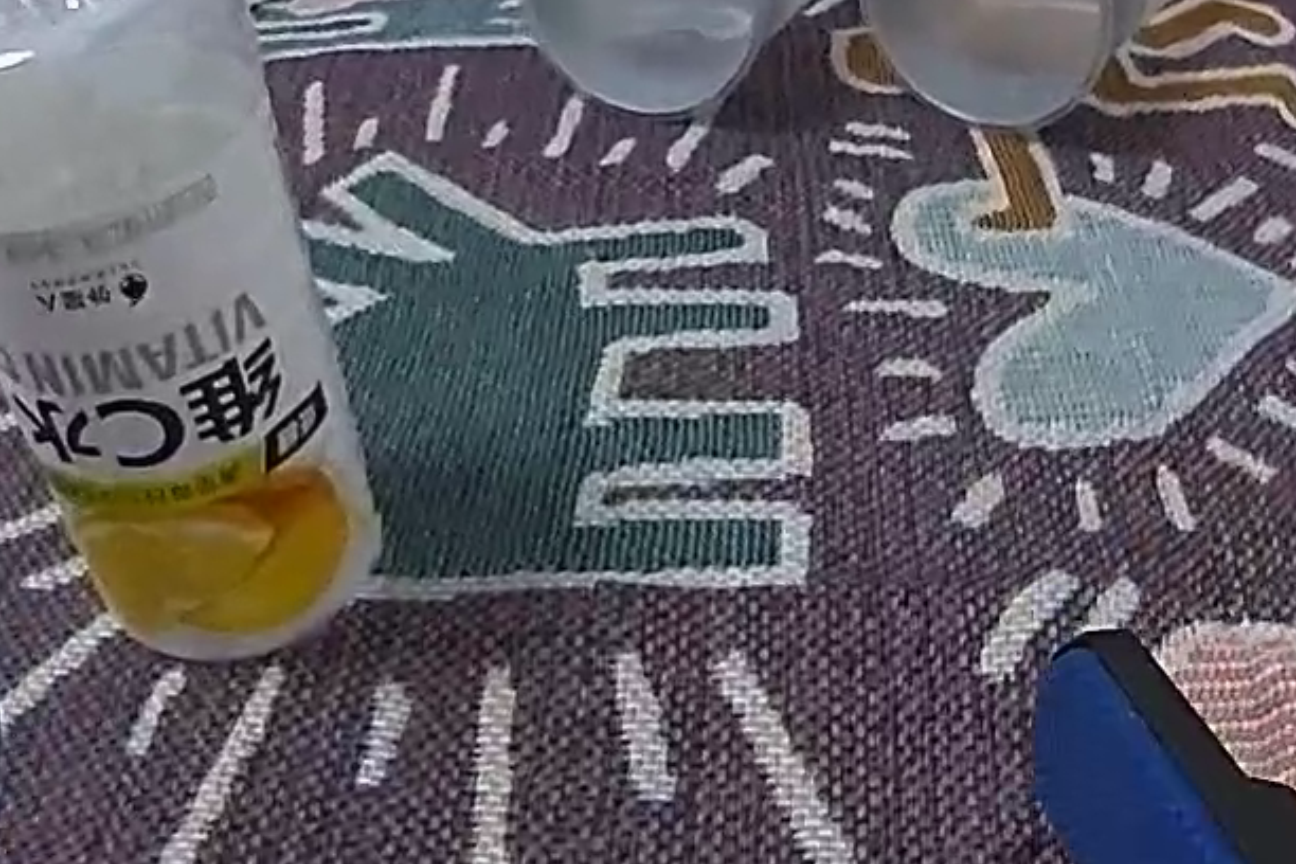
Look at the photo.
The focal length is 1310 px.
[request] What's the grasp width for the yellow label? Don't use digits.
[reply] Fifty-six millimetres
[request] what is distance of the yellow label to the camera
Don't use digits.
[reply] One hundred ninety-eight millimetres
